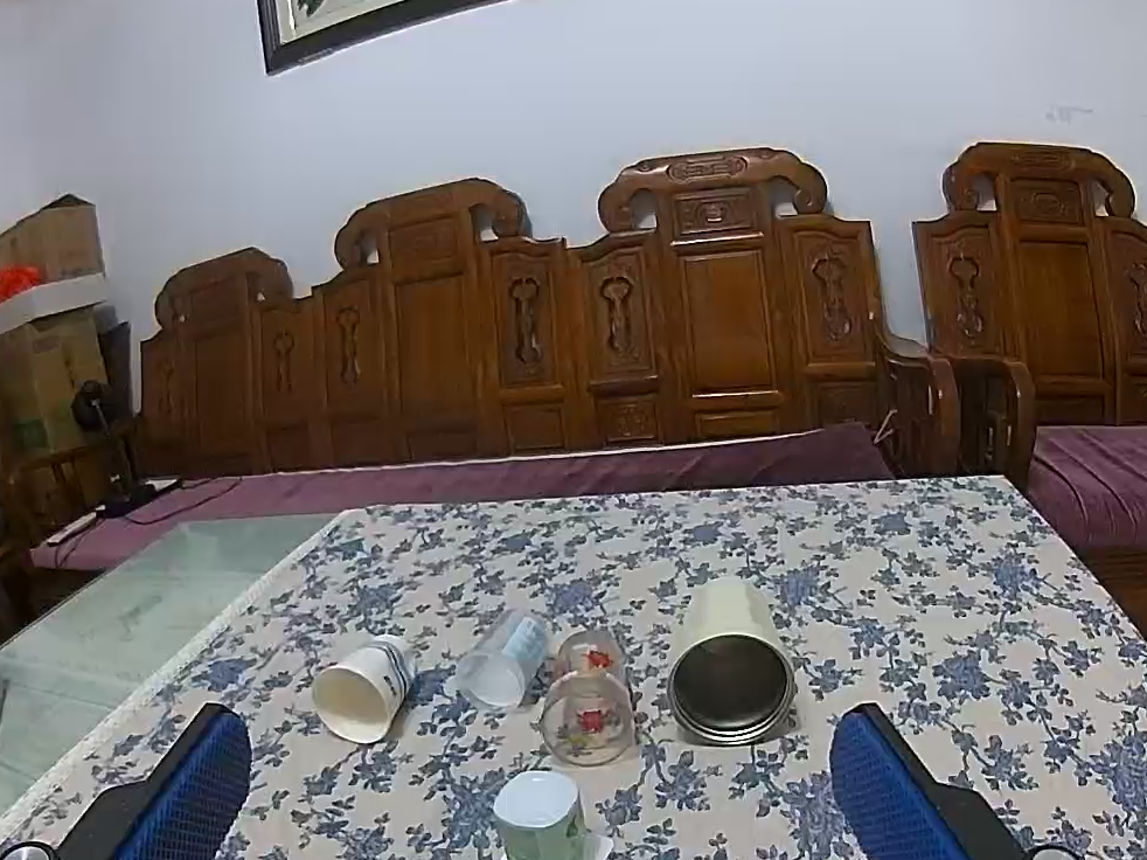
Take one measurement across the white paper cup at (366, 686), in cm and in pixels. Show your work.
Real span ~ 6.5 cm
Opposite edges: (345, 655), (392, 722)
Span in pixels = sqrt((392 - 345)**2 + (722 - 655)**2) = 82 px
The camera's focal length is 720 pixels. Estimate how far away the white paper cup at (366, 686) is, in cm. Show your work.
Depth = focal length * real span / span in pixels = 720 * 6.5 / 82 = 57.1 cm
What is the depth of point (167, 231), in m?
1.93
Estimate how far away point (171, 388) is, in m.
2.01
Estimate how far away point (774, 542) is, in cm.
79.0
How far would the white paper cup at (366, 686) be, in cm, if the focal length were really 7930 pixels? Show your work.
Depth = focal length * real span / span in pixels = 7930 * 6.5 / 82 = 628.6 cm
